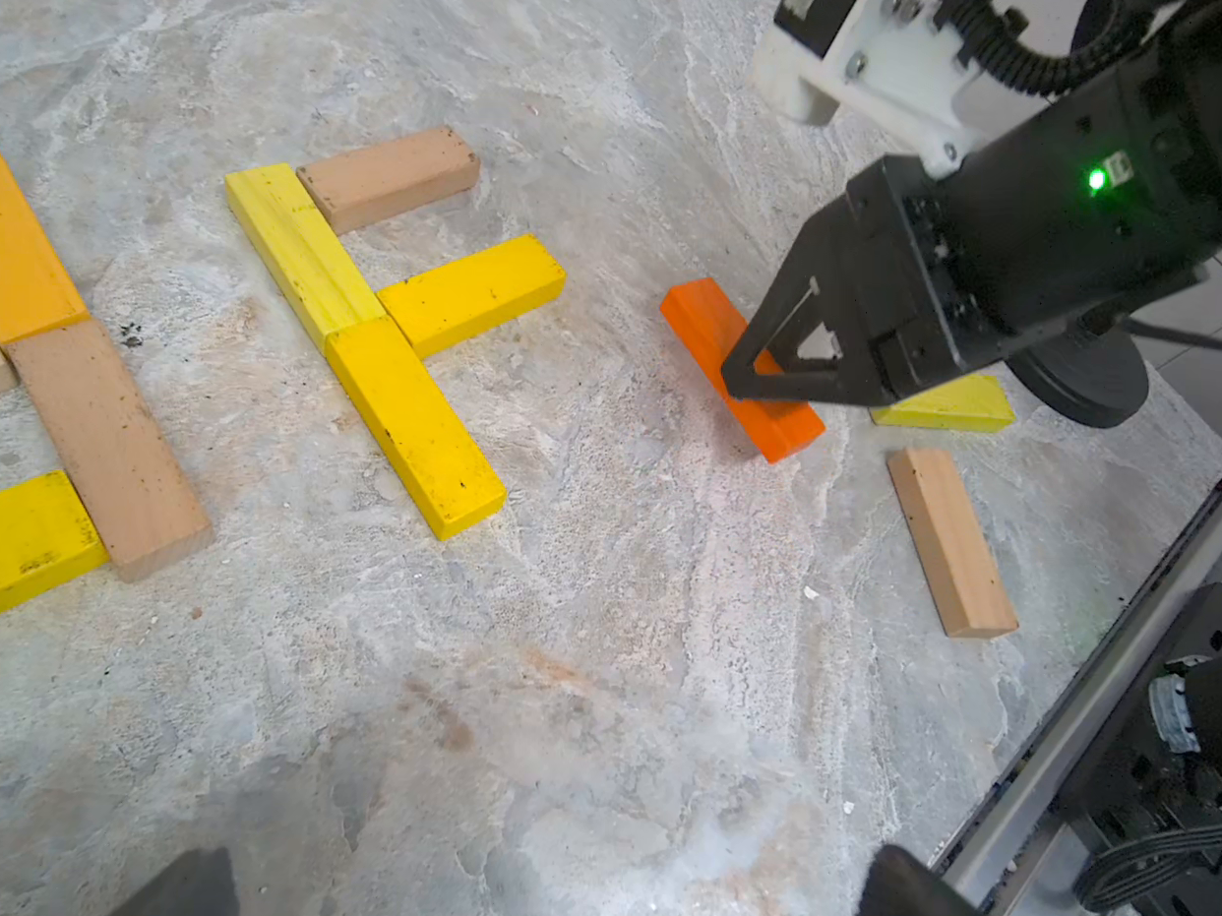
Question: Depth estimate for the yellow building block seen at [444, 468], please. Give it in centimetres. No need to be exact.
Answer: Looks like 25 centimetres.

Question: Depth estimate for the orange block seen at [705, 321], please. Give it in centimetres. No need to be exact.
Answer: Looks like 32 centimetres.

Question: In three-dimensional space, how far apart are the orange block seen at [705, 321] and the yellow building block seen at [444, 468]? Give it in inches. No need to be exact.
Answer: Looks like 6 inches.

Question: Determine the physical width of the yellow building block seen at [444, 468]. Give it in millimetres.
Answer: I'd say 31 millimetres.

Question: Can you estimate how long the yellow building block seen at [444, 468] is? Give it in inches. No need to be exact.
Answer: around 4 inches

